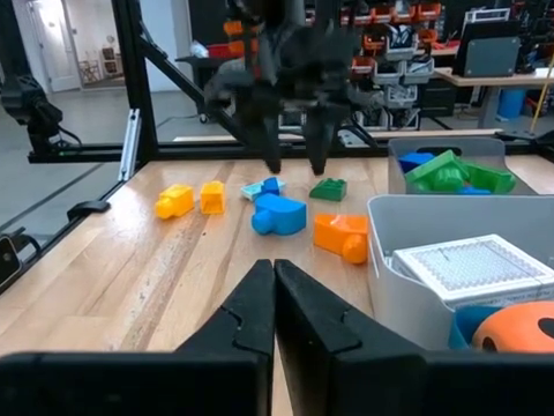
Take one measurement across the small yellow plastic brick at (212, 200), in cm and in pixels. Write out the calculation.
Actual span ≈ 4.6 cm
Opposite edges: (212, 182), (212, 213)
Apparent span = 213 − 182 = 31 px
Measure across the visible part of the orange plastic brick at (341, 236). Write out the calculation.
Actual span ≈ 4.4 cm
Opposite edges: (341, 215), (341, 254)
Apparent span = 254 − 215 = 39 px
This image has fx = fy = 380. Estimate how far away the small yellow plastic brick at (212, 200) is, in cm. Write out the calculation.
Depth = focal length × actual span ÷ apparent span = 380 × 4.6 ÷ 31 = 56.4 cm
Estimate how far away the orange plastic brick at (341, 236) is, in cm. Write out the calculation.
Depth = focal length × actual span ÷ apparent span = 380 × 4.4 ÷ 39 = 42.9 cm
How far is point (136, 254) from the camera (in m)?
0.450
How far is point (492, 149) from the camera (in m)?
0.495
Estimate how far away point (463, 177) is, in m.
0.407
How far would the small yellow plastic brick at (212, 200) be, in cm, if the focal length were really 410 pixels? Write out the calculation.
Depth = focal length × actual span ÷ apparent span = 410 × 4.6 ÷ 31 = 60.8 cm
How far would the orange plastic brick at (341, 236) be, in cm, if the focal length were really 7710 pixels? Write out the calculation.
Depth = focal length × actual span ÷ apparent span = 7710 × 4.4 ÷ 39 = 869.8 cm
